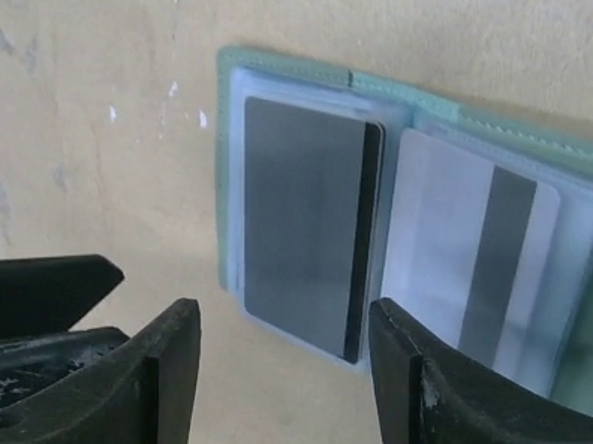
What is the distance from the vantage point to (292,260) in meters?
0.21

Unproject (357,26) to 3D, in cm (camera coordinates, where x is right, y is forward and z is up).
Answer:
(1.8, 18.1, 5.9)

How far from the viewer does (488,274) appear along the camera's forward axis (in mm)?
151

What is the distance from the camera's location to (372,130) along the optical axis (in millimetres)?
170

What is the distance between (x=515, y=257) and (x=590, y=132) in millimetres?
35

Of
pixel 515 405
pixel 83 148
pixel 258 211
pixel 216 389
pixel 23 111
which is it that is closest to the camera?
pixel 515 405

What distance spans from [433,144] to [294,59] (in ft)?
0.21

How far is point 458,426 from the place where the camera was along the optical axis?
7.2 centimetres

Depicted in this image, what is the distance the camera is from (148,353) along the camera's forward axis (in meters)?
0.10

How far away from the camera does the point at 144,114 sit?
0.893 feet

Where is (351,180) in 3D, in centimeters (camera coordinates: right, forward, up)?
(1.7, 18.0, 1.3)

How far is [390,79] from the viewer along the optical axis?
17.7cm

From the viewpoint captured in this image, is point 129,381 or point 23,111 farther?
point 23,111

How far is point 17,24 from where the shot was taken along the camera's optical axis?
0.34 meters

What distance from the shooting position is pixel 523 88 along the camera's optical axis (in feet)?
0.50

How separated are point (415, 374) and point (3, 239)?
0.43m

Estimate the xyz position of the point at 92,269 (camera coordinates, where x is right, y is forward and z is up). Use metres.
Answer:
(-0.070, 0.200, -0.016)

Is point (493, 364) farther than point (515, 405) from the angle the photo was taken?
Yes

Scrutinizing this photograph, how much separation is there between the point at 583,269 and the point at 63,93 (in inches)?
11.05

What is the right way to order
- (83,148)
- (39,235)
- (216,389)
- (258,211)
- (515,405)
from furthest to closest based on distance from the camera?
(39,235)
(83,148)
(216,389)
(258,211)
(515,405)

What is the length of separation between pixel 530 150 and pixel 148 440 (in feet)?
0.37

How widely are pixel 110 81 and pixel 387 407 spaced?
223mm
